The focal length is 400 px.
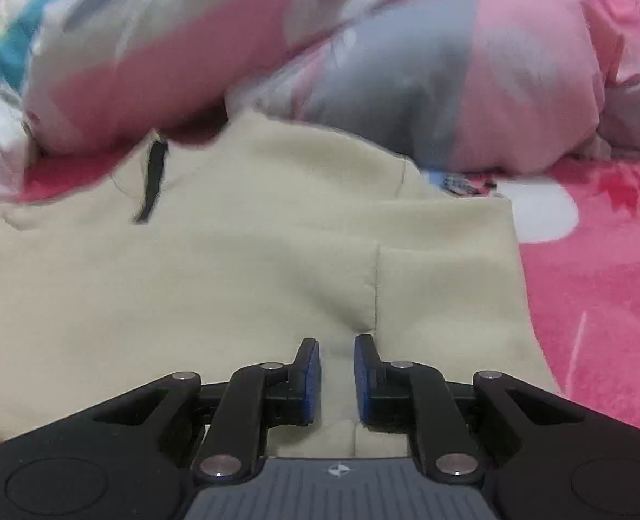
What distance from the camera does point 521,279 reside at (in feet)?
0.503

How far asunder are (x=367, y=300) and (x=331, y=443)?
0.066m

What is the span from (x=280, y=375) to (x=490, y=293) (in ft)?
0.311

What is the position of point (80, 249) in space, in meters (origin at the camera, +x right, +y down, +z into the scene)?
(-0.137, -0.005, 0.203)

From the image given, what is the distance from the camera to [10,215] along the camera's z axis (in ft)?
0.994

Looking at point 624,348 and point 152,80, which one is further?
point 152,80

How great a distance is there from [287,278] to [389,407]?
0.085m

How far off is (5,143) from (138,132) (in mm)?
201

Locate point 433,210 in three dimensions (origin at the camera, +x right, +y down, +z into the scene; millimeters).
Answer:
(57, -24, 196)

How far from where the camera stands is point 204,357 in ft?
0.474

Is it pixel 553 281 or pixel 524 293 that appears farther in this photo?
pixel 553 281

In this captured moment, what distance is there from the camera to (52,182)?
1.387 ft

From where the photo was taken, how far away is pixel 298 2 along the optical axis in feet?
1.002

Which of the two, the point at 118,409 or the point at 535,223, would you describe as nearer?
the point at 118,409

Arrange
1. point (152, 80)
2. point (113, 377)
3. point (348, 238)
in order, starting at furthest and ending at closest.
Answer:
1. point (152, 80)
2. point (348, 238)
3. point (113, 377)

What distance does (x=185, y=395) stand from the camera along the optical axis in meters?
0.081

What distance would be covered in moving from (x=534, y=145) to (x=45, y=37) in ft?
1.492

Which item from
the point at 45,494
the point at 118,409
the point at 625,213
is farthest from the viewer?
the point at 625,213

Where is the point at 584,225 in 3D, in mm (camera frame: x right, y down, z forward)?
(174, -23, 226)

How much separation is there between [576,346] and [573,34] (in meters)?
0.225

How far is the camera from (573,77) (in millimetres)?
224

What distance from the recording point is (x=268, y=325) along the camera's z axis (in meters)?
0.155

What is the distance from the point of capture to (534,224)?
0.767 ft
